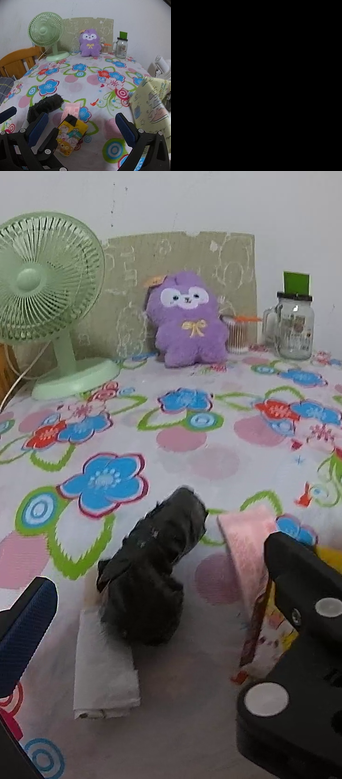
Work out how far the purple plush at column 90, row 43 is from the camera's viewpoint. Give it in inches. Answer in JSON. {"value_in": 18.1}
Is the spot at column 82, row 76 located more distant from the camera compared to the yellow cartoon pack at column 71, row 135? Answer in JSON. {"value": true}
how far apart the spot at column 148, row 101 and the purple plush at column 90, row 43
Give it in inches. Answer in JSON. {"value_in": 18.0}
Estimate the distance that separates the spot at column 135, row 42 and the yellow cartoon pack at column 71, row 135. Give it in inches. Answer in JSON. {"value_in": 29.7}
Guess how far the wooden chair at column 19, row 60 is from the lens. Give it in inches. Answer in JSON. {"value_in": 23.7}
Estimate how far the green lid at column 123, row 35 lies from the wooden chair at column 19, row 60 in the physical scene. Give it in inches. Answer in JSON. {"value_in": 37.0}
What distance is the green lid at column 123, row 35 from the camera at? Give it in inches. Answer in JSON. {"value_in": 15.6}
